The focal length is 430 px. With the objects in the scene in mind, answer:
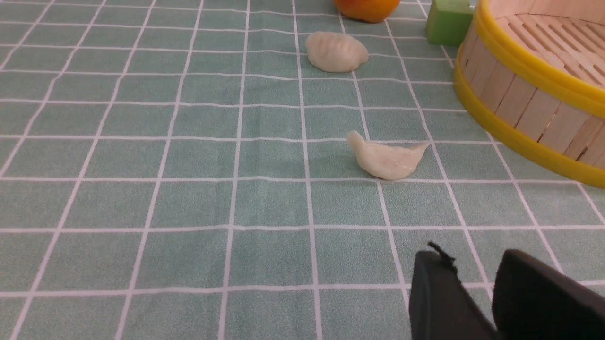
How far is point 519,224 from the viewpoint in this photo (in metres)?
0.274

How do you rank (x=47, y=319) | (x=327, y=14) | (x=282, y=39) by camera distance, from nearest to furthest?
(x=47, y=319) < (x=282, y=39) < (x=327, y=14)

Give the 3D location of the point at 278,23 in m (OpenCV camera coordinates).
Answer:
(-0.027, -0.155, 0.436)

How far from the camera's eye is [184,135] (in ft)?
1.010

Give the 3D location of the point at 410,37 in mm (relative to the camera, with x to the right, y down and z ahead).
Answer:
(109, -142, 438)

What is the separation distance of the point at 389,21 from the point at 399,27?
0.052 feet

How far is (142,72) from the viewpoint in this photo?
358mm

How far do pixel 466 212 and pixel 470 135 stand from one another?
0.270 ft

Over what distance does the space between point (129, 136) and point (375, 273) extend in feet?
0.636

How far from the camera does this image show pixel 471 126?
1.119 ft

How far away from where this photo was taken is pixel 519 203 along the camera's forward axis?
0.942 ft

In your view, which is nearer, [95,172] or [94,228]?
[94,228]

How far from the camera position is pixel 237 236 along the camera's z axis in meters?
0.250

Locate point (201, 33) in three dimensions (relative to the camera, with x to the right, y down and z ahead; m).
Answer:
(-0.099, -0.136, 0.411)

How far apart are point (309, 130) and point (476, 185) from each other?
0.410 ft

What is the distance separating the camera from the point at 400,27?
1.482 feet

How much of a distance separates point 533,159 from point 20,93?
0.389 m

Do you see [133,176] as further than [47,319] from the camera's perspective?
Yes

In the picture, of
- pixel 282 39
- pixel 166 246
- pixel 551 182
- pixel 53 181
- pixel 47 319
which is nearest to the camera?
pixel 47 319

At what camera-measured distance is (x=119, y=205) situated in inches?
10.22

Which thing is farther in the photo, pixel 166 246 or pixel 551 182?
pixel 551 182

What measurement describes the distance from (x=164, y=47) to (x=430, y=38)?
257 mm

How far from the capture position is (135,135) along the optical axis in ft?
0.997
